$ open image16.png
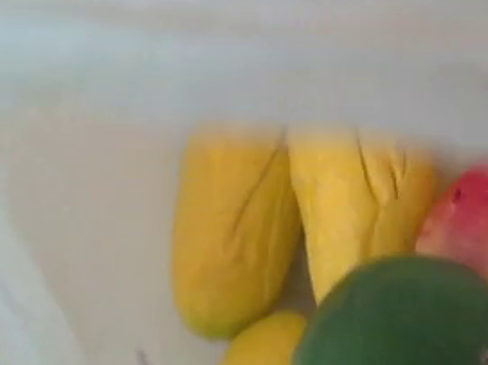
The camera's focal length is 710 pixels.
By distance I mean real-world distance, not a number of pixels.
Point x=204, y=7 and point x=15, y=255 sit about 14 cm from each other.
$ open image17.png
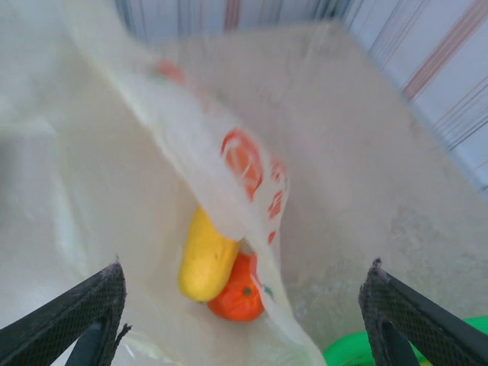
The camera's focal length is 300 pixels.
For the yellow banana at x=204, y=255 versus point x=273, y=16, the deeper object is point x=273, y=16.
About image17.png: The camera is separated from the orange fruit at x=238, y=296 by 31 cm.
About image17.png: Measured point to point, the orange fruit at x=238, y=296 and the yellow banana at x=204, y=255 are 7 cm apart.
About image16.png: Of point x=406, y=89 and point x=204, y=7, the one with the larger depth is point x=204, y=7.
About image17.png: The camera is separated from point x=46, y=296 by 33 cm.
